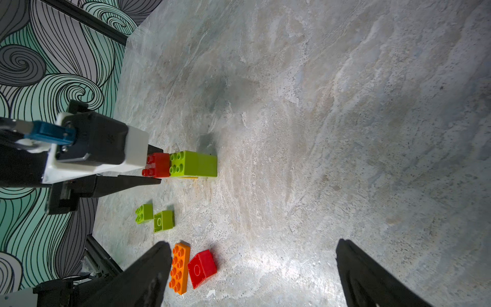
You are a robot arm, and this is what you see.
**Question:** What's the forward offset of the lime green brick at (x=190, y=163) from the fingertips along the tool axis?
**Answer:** 0.137 metres in the pointing direction.

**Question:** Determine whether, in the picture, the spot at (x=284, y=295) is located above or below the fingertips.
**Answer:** In the picture, the spot at (x=284, y=295) is below the fingertips.

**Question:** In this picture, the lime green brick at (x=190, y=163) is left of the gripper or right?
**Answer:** Left, no doubt.

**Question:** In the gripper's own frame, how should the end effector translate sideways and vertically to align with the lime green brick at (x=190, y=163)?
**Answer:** Shift 0.082 metres left and 0.028 metres down.

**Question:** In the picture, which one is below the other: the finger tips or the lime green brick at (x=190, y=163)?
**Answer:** In the picture, the finger tips are below the lime green brick at (x=190, y=163).

